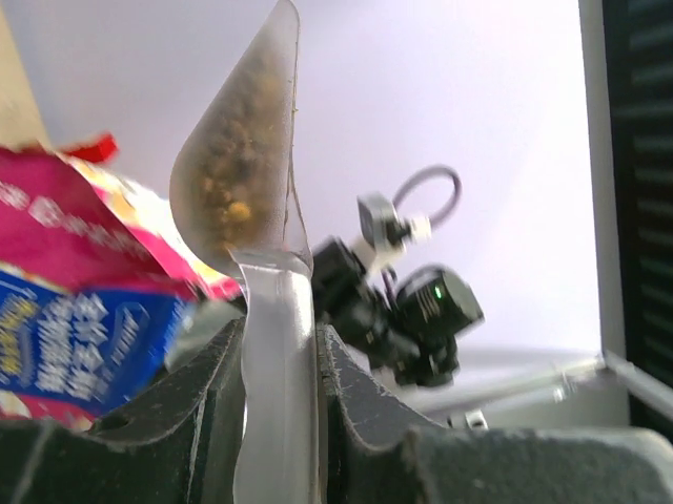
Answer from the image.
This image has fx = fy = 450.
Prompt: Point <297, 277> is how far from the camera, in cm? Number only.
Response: 13.9

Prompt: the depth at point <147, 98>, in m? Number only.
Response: 0.744

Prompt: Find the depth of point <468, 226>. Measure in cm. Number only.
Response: 86.4

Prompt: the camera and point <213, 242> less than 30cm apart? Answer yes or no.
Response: Yes.

